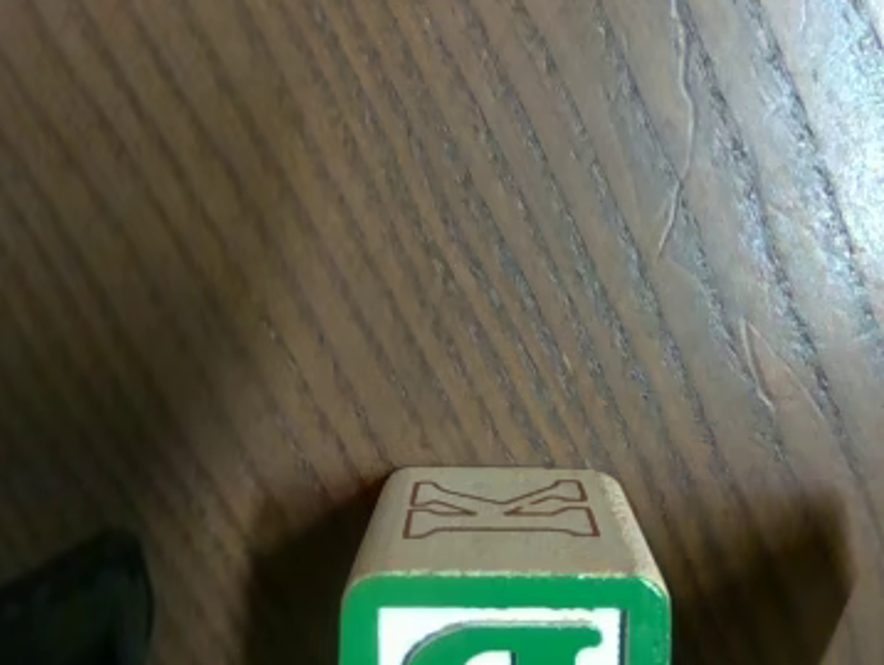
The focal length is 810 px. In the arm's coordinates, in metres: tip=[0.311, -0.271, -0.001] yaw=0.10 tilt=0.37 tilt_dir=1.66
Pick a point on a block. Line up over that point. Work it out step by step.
Block: at (507, 599)
Going straight down, the gripper lands at: (509, 576)
Gap right in the picture ≈ 0.000 m
Gap up in the picture ≈ 0.008 m (as if seen from straight overhead; perspective puts the point's pixel below the landing spot)
Picture right, in the arm's axes = (cos(yaw), sin(yaw)) = (cos(0.10), sin(0.10)) = (0.995, 0.100)
Picture up, in the arm's axes = (-sin(yaw), cos(yaw)) = (-0.100, 0.995)
Move = gap right · picture right + gap up · picture up = 0.000 · (0.995, 0.100) + 0.008 · (-0.100, 0.995) = (-0.001, 0.008) m
New position = tip + move = (0.311, -0.271) + (-0.001, 0.008) = (0.310, -0.263) m
Distance to move = √((-0.001)² + 0.008²) = 0.008 m
Lined up already (within 0.02 m)? 0.008 < 0.02, so yes
